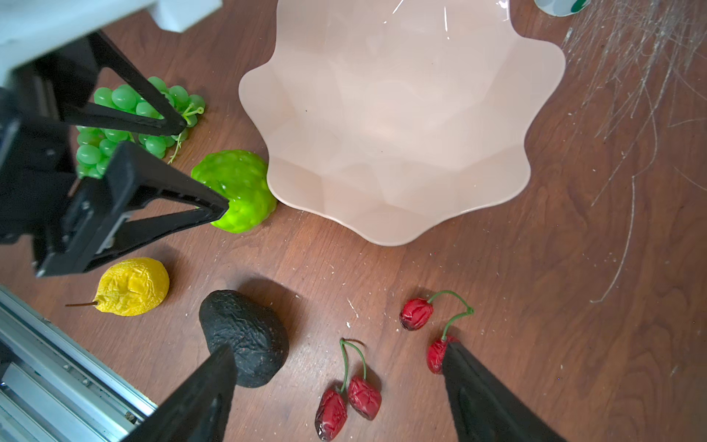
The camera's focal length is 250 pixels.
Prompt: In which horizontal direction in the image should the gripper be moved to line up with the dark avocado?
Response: left

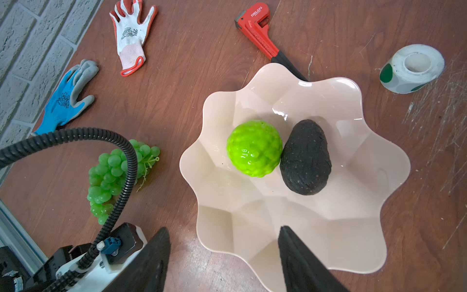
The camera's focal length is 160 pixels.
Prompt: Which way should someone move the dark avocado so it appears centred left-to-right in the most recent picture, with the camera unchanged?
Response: left

